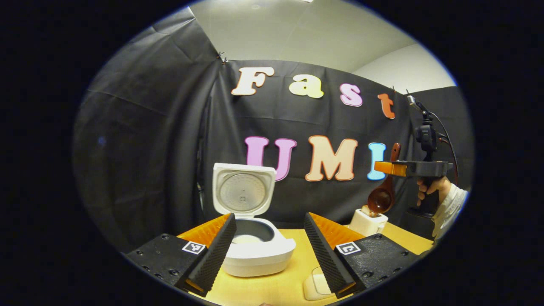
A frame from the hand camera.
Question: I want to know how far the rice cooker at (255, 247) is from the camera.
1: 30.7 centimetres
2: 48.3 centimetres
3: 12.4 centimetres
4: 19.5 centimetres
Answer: 1: 30.7 centimetres

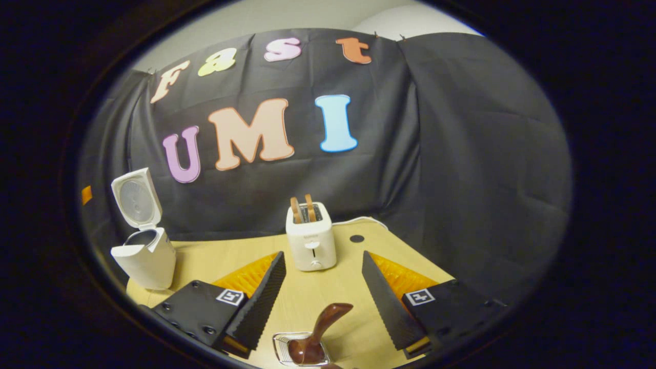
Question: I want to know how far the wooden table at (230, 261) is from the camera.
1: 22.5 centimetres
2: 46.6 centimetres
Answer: 2: 46.6 centimetres

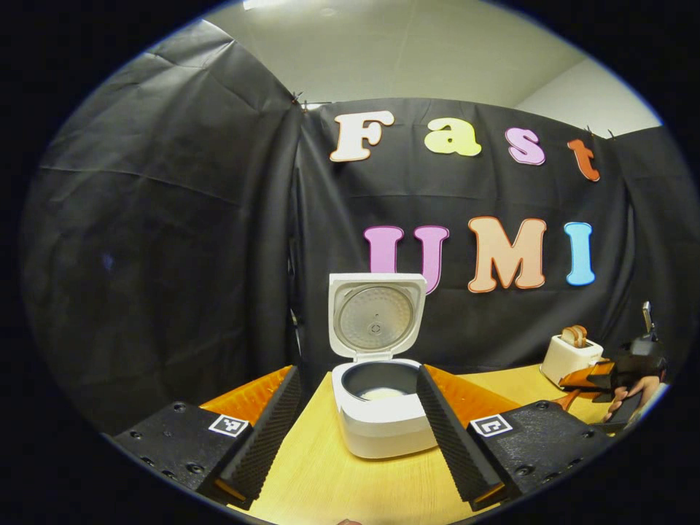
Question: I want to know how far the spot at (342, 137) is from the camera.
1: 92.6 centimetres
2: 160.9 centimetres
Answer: 1: 92.6 centimetres

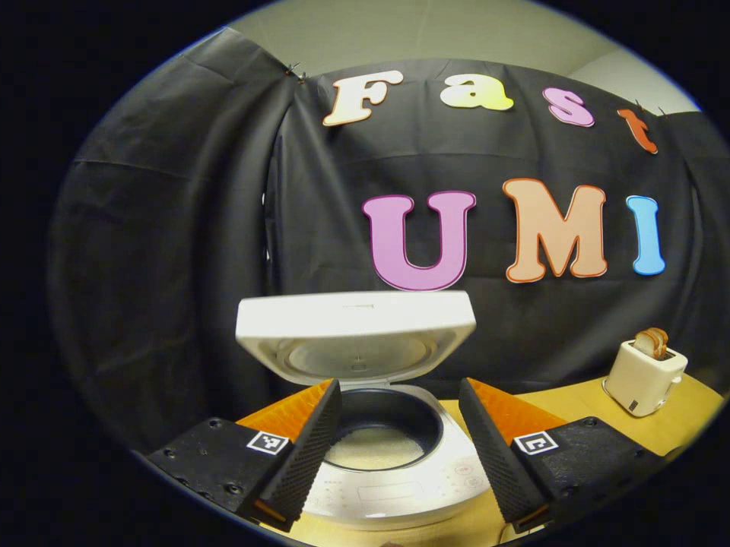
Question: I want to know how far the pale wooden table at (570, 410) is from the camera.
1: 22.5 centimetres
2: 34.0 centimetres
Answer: 2: 34.0 centimetres

